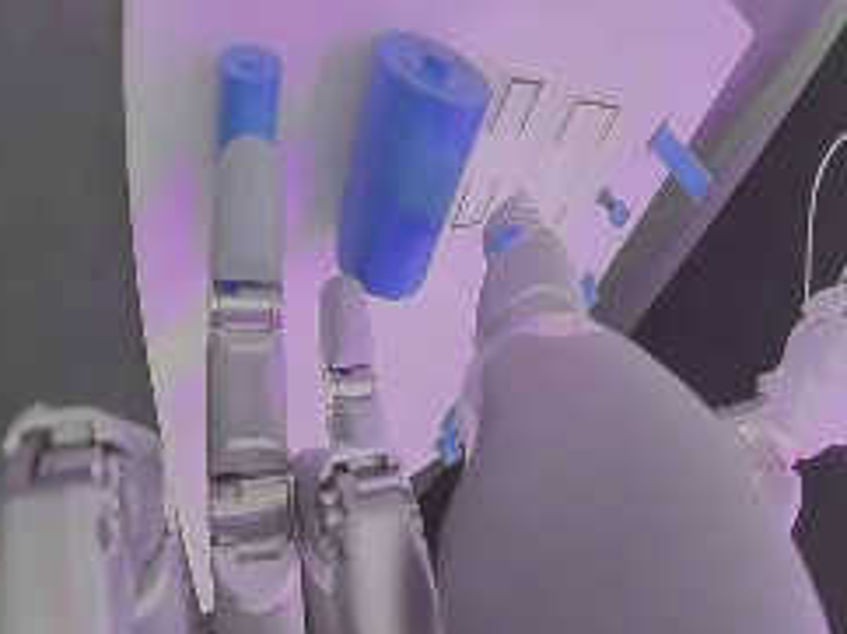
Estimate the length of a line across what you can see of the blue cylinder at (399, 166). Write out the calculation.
Real span ~ 2.9 cm
Opposite edges: (353, 150), (455, 187)
Span in the image = sqrt((455 - 353)**2 + (187 - 150)**2) = 109 px
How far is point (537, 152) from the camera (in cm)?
17.9
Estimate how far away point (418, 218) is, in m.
0.128
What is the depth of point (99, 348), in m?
0.116
